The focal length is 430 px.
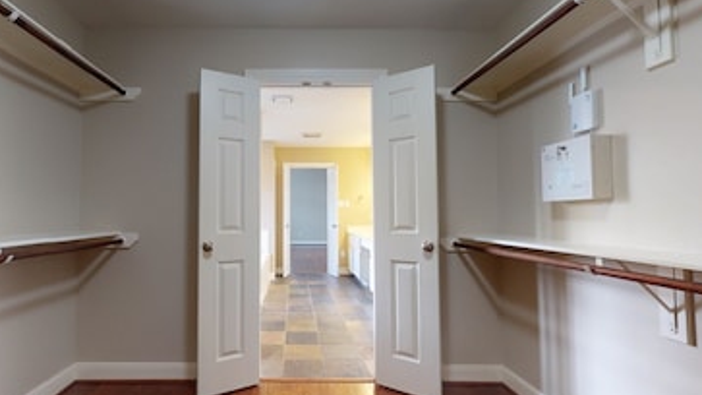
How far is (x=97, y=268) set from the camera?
2657 millimetres

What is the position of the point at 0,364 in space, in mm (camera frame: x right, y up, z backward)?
(-1721, -817, -1890)

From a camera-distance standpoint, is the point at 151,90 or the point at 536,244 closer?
the point at 536,244

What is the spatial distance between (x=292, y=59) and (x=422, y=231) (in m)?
1.44

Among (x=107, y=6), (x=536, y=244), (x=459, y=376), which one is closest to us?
(x=536, y=244)

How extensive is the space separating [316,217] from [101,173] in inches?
308

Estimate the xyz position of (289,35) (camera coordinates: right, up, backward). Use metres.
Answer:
(-0.46, 1.11, -2.93)

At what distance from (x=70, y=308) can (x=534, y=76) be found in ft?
10.4

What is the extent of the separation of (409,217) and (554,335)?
981 millimetres

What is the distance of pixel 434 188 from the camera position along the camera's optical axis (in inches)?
106

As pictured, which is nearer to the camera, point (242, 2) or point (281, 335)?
point (242, 2)

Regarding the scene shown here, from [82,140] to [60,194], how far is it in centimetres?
43

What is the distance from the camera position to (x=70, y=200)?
2.55 m

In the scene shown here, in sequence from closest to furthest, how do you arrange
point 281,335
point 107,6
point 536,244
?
1. point 536,244
2. point 107,6
3. point 281,335

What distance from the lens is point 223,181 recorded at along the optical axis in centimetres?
264

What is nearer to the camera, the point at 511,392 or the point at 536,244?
the point at 536,244

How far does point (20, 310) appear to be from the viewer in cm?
204

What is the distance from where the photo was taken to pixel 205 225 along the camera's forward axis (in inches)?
100

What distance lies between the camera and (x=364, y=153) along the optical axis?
803 centimetres

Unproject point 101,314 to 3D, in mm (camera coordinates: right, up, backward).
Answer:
(-1673, -775, -2656)

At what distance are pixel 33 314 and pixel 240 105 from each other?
1705 mm

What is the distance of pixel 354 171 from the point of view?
26.5ft

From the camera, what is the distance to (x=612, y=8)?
1.90 metres
